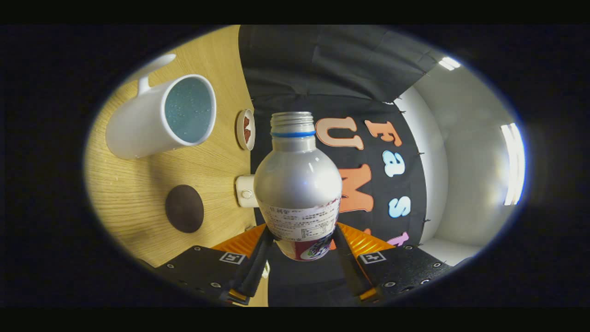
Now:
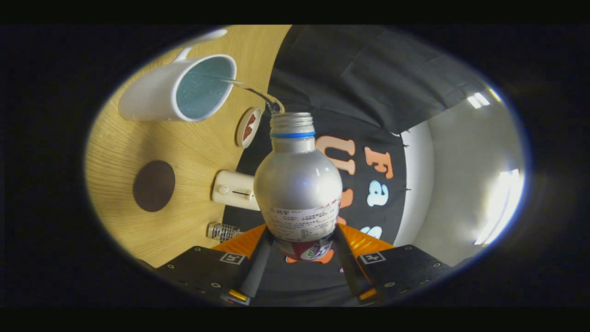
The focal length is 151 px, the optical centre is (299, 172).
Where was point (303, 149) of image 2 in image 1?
moved
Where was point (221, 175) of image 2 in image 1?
[239, 181]
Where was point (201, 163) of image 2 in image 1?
[216, 175]
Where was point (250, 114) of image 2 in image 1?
[242, 117]
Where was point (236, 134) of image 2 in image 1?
[237, 139]
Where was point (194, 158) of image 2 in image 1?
[207, 173]
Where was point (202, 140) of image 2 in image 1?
[209, 156]
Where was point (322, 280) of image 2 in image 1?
hidden
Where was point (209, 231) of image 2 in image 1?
hidden
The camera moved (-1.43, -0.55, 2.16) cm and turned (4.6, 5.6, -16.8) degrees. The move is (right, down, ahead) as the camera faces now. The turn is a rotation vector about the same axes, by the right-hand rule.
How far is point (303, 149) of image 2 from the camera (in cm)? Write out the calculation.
Match in image 1: it moved, so can't triangulate
Depth ≈ 9.4 cm
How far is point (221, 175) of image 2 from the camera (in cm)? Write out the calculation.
Match in image 1: (239, 181)
Lens distortion: too large to triangulate
Depth ≈ 43.6 cm
